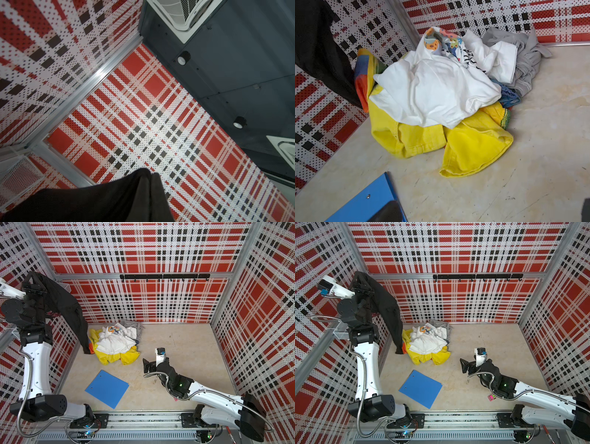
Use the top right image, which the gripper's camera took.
### What's the camera's distance to the blue folder at pixel (347,221)? Answer in a sentence.
The z-distance from the camera to the blue folder at pixel (347,221) is 43.4 cm.

### What's the camera's distance to the white printed shirt at pixel (441,88)? Answer in a sentence.
The z-distance from the camera to the white printed shirt at pixel (441,88) is 39.5 cm.

### What's the camera's distance to the spot at (555,105)? Answer in a sentence.
The z-distance from the camera to the spot at (555,105) is 37.3 cm.

